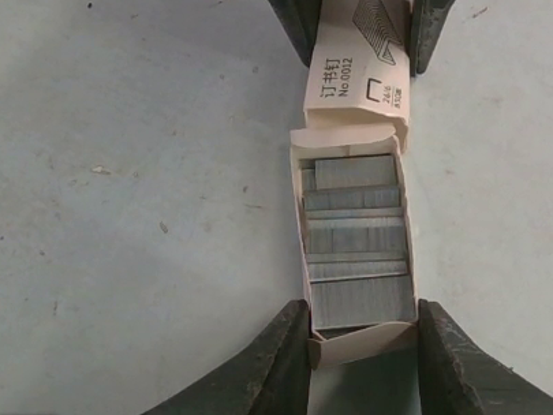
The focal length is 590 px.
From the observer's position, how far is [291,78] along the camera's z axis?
0.190m

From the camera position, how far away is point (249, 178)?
176mm

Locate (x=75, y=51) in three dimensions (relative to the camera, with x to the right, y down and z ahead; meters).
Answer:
(-0.065, -0.051, 0.209)

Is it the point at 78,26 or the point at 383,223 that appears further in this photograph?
the point at 78,26

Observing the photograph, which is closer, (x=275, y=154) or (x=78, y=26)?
(x=275, y=154)

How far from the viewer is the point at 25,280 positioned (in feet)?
0.569

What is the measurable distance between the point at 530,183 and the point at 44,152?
5.75 inches

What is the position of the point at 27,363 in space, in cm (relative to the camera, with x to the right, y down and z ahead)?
(-6.4, 4.1, 16.2)

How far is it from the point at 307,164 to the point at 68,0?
11.4 cm

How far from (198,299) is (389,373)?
55mm

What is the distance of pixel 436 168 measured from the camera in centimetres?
16.8

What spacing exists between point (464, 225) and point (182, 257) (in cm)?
7.9

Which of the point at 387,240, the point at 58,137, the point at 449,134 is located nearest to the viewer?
the point at 387,240

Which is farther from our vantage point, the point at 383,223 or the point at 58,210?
the point at 58,210

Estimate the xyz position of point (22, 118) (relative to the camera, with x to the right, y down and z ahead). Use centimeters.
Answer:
(-7.8, -2.7, 20.0)

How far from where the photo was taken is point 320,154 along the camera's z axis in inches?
6.33

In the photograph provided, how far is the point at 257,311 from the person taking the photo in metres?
0.158

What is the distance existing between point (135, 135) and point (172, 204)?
0.028 meters

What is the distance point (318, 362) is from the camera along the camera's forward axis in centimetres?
14.5

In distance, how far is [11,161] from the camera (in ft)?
0.632

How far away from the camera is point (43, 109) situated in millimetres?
200

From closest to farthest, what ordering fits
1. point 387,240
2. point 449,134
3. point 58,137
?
point 387,240 < point 449,134 < point 58,137

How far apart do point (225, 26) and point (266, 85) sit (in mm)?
29
